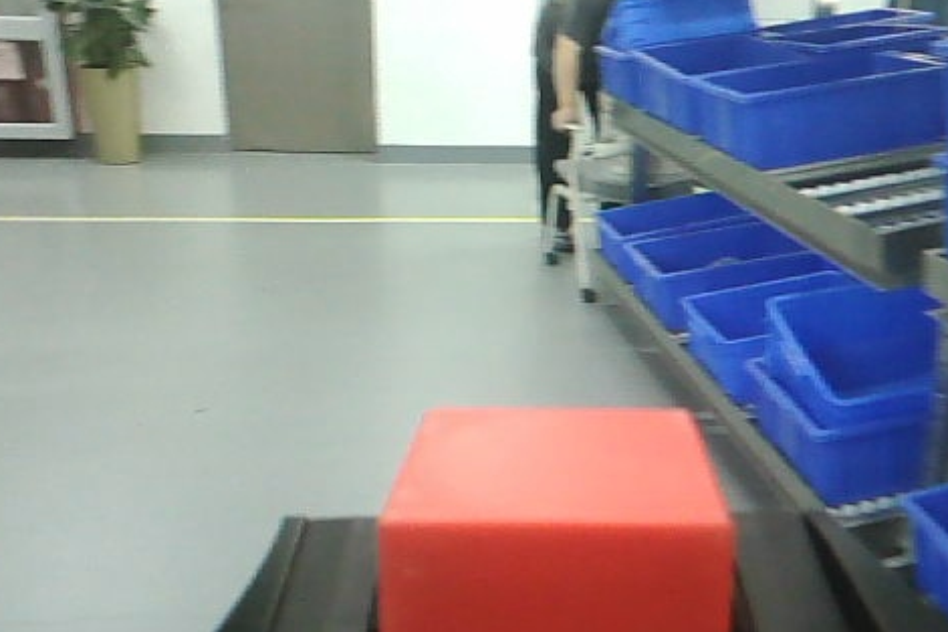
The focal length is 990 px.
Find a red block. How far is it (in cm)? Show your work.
Pixel: (555, 592)
Edges: (380, 616), (729, 616)
Apparent size = 729 - 380 = 349 px
Actual size: about 3.2 cm
Depth = focal length * actual size / apparent size = 990 * 3.2 / 349 = 9.1 cm
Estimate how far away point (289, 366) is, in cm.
278.4
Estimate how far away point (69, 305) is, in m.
3.160
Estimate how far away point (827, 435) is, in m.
1.708
